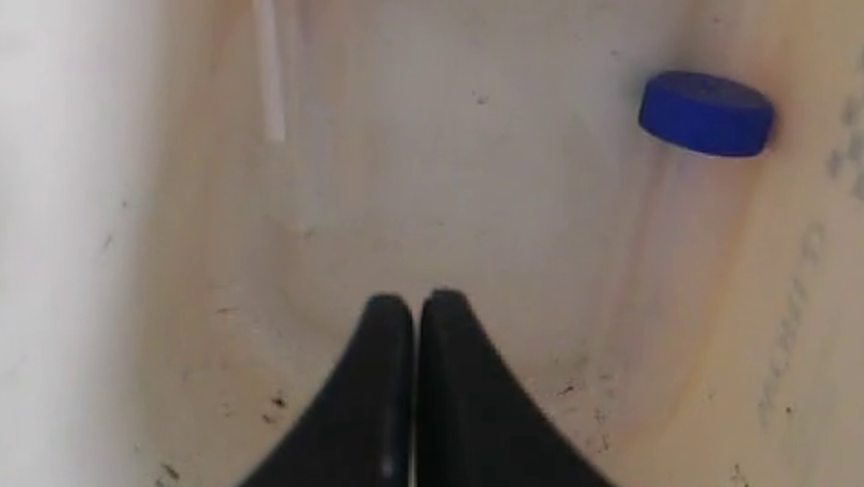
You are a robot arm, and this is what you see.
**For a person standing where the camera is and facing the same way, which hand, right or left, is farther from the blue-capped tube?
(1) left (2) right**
(1) left

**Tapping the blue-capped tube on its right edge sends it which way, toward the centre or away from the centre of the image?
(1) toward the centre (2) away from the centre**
(1) toward the centre

